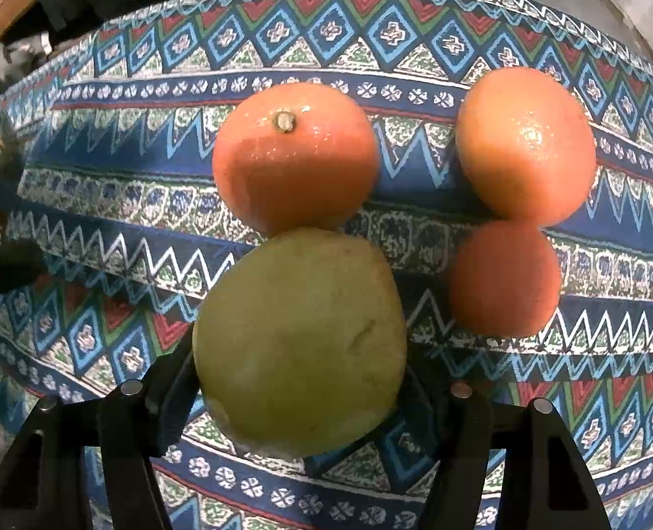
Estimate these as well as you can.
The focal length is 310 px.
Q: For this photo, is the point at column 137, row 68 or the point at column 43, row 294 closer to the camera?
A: The point at column 43, row 294
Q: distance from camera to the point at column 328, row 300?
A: About 8.0 cm
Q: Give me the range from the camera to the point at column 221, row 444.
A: About 10.5 cm
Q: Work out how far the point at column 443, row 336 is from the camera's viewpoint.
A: About 10.8 cm
